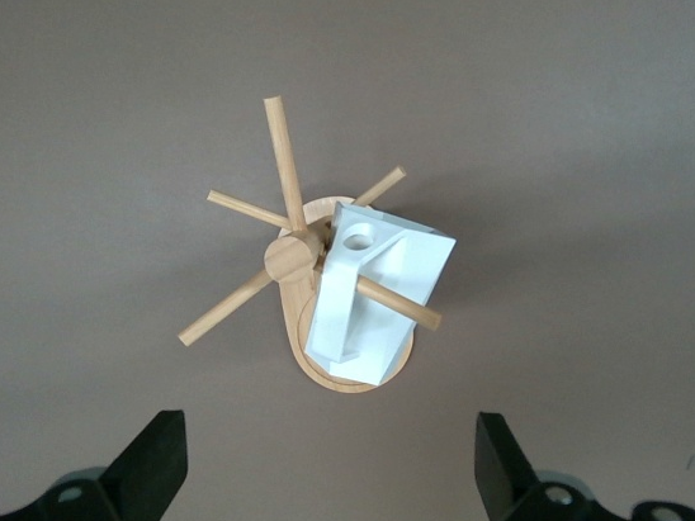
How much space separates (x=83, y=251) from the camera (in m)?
0.56

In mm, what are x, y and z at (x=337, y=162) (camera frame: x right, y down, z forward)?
(-10, -106, 533)

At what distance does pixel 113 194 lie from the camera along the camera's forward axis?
1.796 feet

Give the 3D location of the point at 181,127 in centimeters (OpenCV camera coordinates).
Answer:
(-17.9, -14.4, 53.5)

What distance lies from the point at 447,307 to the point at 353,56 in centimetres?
29.0

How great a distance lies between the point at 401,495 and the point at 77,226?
0.48m

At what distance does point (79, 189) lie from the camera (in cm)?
54.8

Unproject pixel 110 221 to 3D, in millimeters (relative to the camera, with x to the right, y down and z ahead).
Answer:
(-263, -44, 551)

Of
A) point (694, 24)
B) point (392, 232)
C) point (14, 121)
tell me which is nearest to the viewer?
point (392, 232)

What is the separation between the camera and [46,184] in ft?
1.80

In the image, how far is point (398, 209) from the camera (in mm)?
537

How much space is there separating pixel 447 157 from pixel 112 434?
0.50 metres

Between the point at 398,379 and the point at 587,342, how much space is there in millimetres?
217

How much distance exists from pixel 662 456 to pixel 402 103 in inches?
19.86

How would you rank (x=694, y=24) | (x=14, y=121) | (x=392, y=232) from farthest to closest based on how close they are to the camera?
(x=14, y=121), (x=694, y=24), (x=392, y=232)

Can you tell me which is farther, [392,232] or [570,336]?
[570,336]

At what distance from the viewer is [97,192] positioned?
1.796 ft

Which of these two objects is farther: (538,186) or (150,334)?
(150,334)

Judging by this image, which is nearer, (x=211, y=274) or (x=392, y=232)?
(x=392, y=232)

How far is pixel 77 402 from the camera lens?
22.88 inches

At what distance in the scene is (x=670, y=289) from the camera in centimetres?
53.4

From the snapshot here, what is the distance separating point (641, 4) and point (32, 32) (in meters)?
0.64

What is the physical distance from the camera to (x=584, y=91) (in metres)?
0.51
